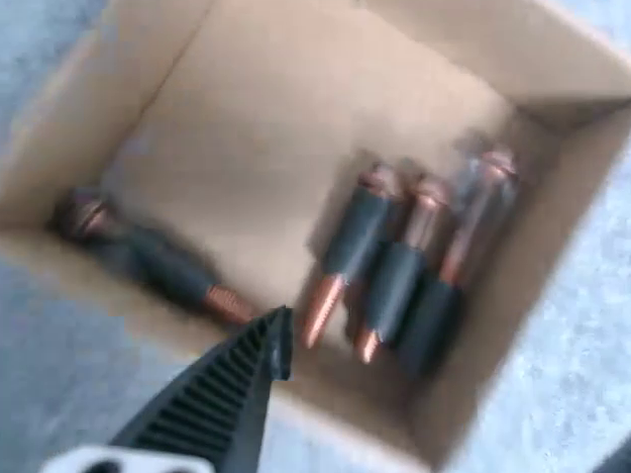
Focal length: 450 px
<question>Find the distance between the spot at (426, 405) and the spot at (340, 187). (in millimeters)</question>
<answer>My estimate is 86 millimeters.</answer>
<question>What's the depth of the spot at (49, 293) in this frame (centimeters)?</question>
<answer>The camera is 17.0 centimeters from the spot at (49, 293).</answer>
